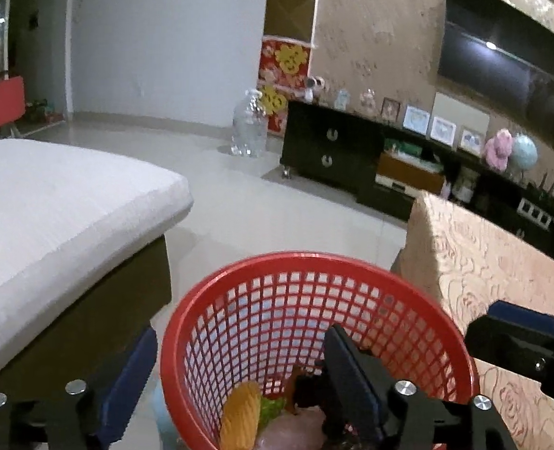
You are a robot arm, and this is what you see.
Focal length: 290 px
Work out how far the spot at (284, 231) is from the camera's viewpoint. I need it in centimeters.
114.8 cm
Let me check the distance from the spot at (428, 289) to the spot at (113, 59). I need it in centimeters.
298.2 cm
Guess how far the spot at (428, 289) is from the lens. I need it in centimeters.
37.8 cm
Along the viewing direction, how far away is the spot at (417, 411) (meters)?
0.061 m
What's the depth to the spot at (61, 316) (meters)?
0.280 m
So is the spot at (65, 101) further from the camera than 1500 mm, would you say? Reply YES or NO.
YES
